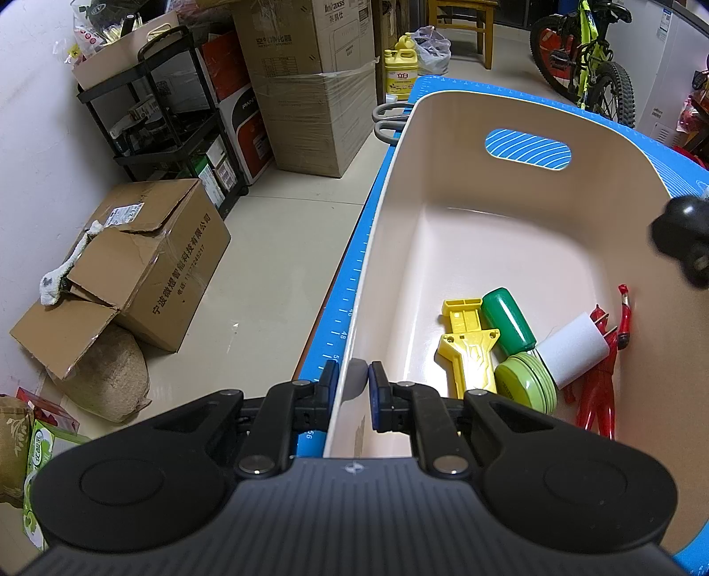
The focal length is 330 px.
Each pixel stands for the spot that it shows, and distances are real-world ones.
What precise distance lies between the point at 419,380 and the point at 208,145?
0.907m

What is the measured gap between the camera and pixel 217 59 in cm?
68.2

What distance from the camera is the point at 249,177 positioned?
101.6cm

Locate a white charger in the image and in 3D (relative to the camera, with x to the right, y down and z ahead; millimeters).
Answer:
(574,349), at (148, 41, 189)

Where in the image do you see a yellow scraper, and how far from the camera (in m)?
[465,346], 0.215 m

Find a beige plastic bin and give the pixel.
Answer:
(509, 247)

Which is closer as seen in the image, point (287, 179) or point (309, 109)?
point (309, 109)

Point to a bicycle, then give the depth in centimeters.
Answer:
(584, 66), 77.1 centimeters

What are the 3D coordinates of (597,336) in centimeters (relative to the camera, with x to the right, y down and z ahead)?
(16.6, 3.3, 18.4)

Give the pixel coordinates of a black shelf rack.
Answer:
[177, 137]

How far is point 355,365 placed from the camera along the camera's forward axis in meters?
0.126

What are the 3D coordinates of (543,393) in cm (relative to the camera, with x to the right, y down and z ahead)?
(11.5, 6.4, 17.5)

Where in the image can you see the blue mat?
[341,319]

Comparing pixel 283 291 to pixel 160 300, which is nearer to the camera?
pixel 160 300

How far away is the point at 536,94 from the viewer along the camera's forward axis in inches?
51.53

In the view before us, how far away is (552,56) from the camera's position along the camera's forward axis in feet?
3.863

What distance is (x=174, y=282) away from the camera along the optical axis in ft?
2.333

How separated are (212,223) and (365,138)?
60.1 centimetres

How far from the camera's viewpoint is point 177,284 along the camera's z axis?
72.3cm

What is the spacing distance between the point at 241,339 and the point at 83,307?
40.1 cm

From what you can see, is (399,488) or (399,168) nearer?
(399,488)

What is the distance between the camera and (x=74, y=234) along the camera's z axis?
2.324ft

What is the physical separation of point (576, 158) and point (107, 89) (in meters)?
0.936
